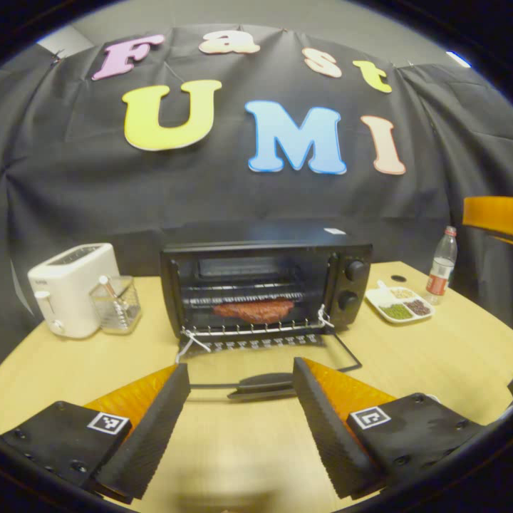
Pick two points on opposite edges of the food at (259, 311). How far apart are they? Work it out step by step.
Physical size ≈ 12.8 cm
Endpoints: (220, 316), (291, 308)
Apparent size = √((291 − 220)² + (316 − 308)²) = 71 px
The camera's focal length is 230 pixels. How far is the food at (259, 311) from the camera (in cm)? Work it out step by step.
Distance = focal length × physical size ÷ apparent size = 230 × 12.8 ÷ 71 = 41.5 cm
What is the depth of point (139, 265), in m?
0.738
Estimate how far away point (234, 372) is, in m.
0.331
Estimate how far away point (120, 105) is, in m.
0.547
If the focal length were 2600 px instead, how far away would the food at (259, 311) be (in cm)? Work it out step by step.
Distance = focal length × physical size ÷ apparent size = 2600 × 12.8 ÷ 71 = 468.7 cm
